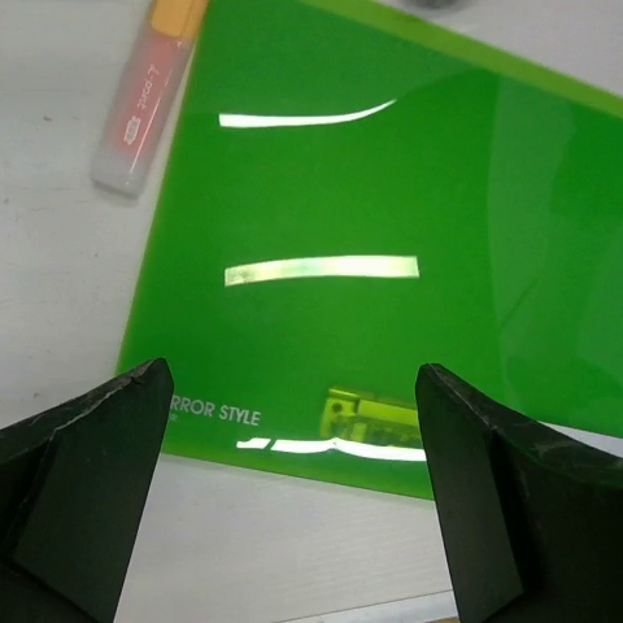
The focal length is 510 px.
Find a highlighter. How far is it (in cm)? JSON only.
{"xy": [153, 72], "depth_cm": 23.4}
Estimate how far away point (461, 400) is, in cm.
11.0
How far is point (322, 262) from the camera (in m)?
0.263
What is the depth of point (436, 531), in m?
0.284
